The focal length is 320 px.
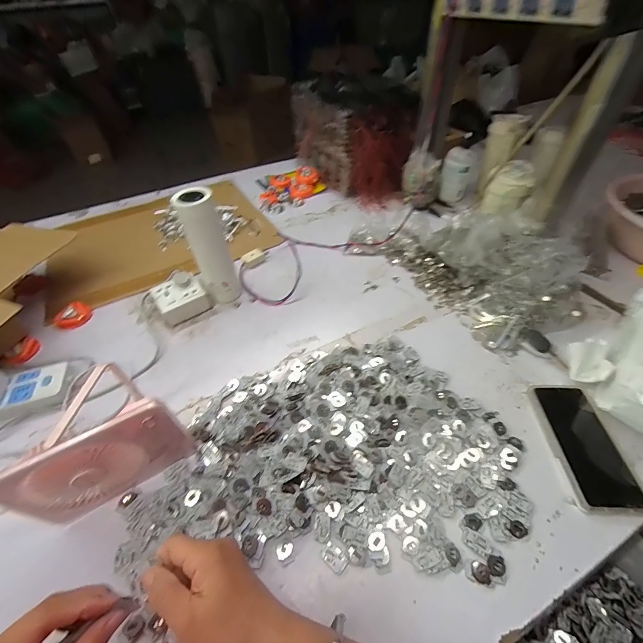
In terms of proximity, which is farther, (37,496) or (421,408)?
(421,408)

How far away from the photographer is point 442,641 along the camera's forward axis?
310 millimetres

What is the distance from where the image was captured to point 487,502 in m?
0.382

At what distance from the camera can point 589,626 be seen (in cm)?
43.3

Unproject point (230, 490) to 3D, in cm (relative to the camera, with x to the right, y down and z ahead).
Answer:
(-11.4, 21.3, 39.9)

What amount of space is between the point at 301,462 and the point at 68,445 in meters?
0.257

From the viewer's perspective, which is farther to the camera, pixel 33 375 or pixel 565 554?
pixel 33 375

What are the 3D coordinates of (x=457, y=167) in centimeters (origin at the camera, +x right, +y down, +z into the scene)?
(35.2, -40.0, 82.3)

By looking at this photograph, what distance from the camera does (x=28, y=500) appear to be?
0.337m

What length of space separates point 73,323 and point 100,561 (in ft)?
1.455

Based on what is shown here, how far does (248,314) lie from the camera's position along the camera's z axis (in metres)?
0.630

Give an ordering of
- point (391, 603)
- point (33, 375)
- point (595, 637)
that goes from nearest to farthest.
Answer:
point (391, 603) < point (595, 637) < point (33, 375)

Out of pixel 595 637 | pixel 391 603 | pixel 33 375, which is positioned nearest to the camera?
pixel 391 603

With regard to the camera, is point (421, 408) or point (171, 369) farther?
point (171, 369)

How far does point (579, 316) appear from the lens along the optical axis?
22.28 inches

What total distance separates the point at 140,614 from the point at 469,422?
44.4 cm

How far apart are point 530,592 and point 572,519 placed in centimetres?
10.0

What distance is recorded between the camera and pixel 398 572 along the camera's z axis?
13.53 inches

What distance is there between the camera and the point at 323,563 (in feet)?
1.160

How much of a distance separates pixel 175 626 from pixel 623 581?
63.1 cm

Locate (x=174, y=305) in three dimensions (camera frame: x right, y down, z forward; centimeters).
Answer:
(-27.9, -3.0, 60.4)

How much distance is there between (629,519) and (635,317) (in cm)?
29.6

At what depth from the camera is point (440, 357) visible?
53.5 cm
